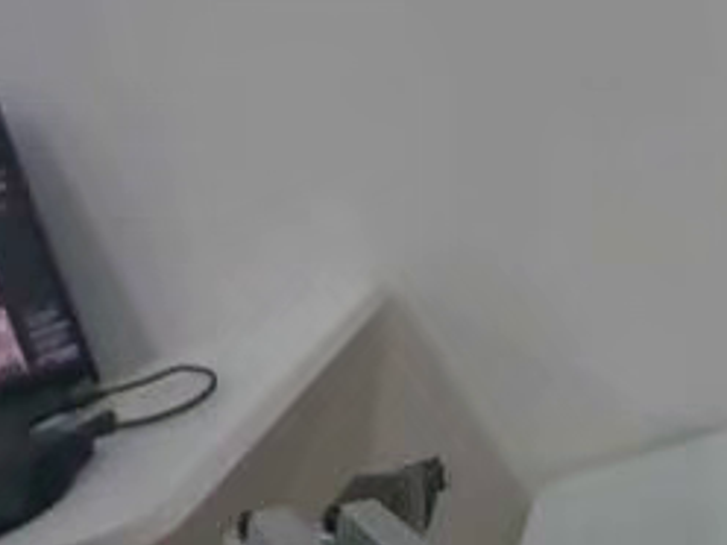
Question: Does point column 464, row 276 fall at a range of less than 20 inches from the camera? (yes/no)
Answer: no

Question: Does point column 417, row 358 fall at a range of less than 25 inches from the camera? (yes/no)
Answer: no

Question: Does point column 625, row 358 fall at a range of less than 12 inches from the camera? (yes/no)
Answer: no

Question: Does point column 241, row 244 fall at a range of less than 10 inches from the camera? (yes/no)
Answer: no

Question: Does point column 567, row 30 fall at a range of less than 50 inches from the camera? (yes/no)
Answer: yes

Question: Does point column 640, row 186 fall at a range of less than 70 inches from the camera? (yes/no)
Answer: yes

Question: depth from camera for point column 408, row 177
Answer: 29.9 inches

